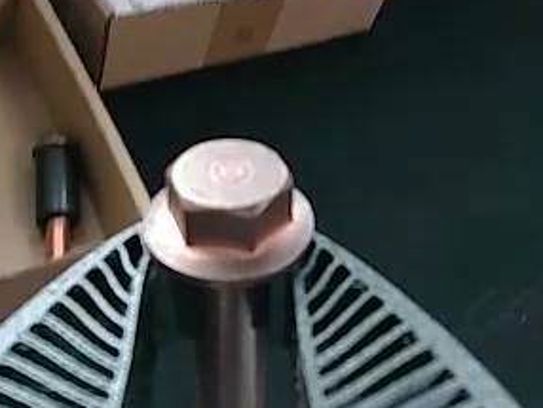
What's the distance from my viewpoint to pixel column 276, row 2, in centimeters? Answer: 48.2 cm
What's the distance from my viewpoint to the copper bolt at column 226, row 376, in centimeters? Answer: 13.1 cm
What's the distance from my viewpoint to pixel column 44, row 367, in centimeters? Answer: 9.9 cm
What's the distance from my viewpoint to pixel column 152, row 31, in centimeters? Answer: 44.0 cm
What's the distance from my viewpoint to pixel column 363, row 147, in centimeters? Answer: 49.3 cm
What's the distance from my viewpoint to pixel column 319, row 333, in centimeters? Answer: 10.3 cm
